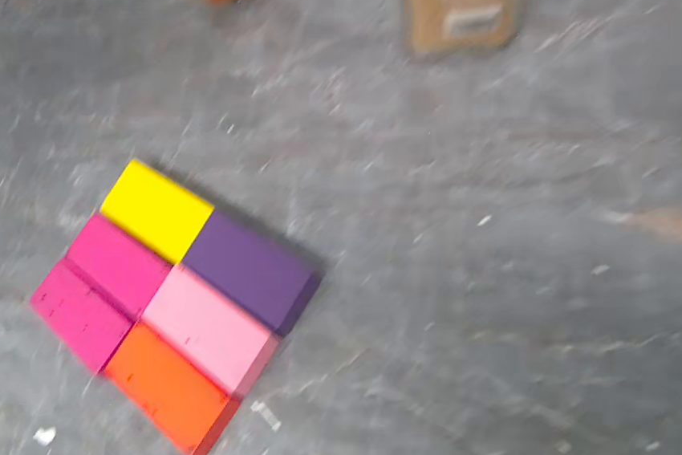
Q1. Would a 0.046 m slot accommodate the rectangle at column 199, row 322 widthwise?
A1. Yep

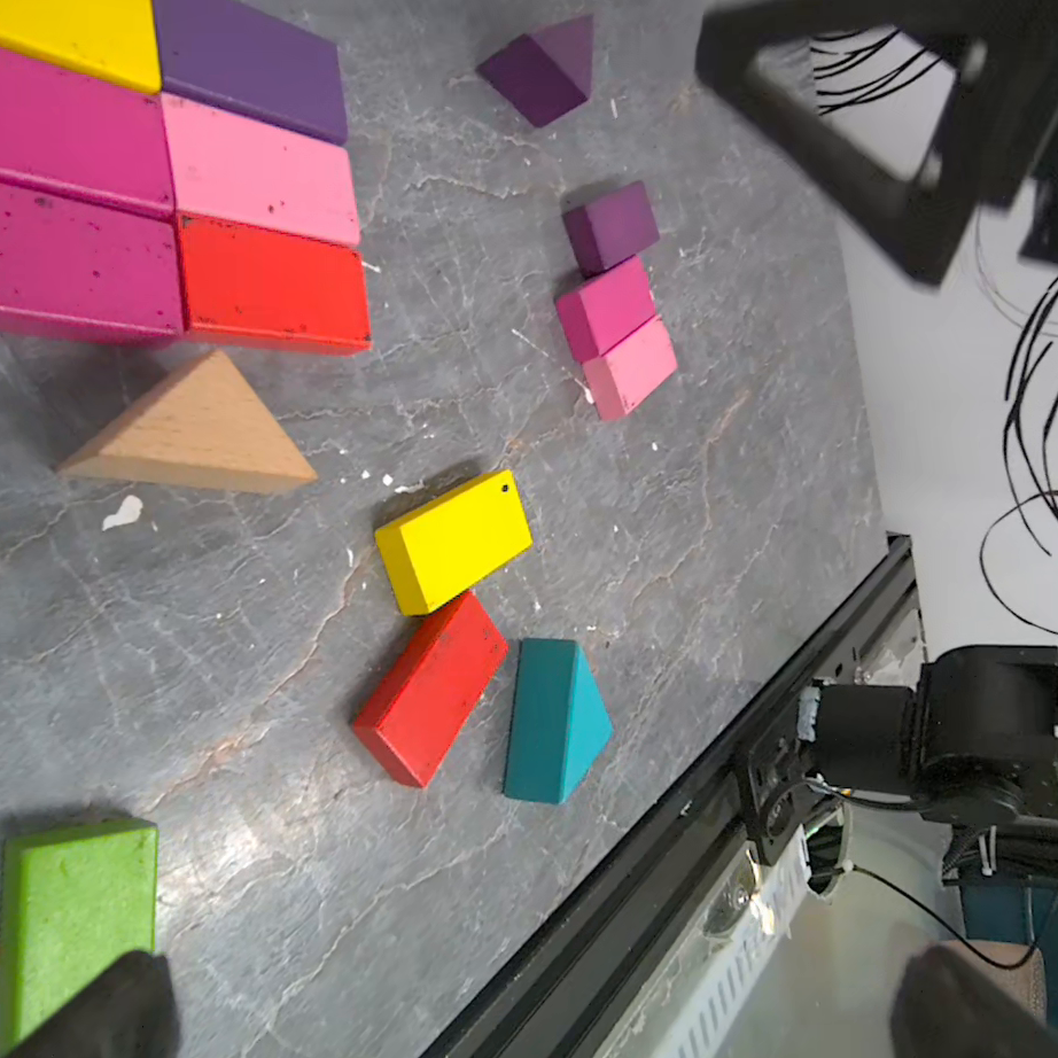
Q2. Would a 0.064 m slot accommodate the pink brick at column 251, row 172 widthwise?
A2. Yep

